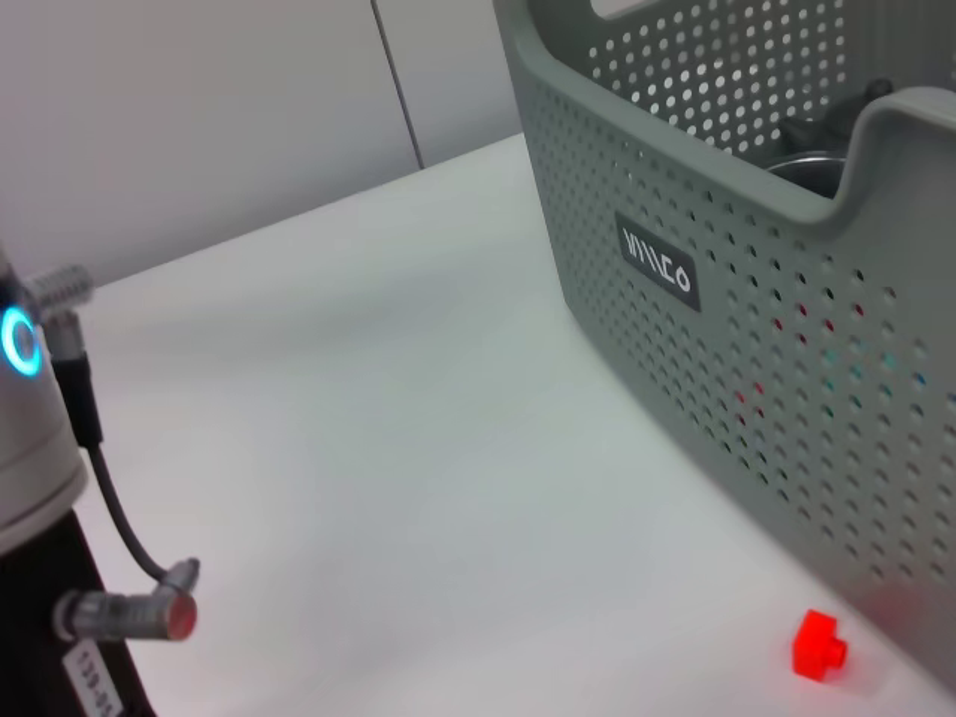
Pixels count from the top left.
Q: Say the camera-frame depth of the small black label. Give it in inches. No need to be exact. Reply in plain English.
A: Estimated at 13 inches.
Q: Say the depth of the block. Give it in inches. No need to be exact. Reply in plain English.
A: Estimated at 11 inches.
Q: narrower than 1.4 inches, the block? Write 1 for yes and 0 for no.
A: 1
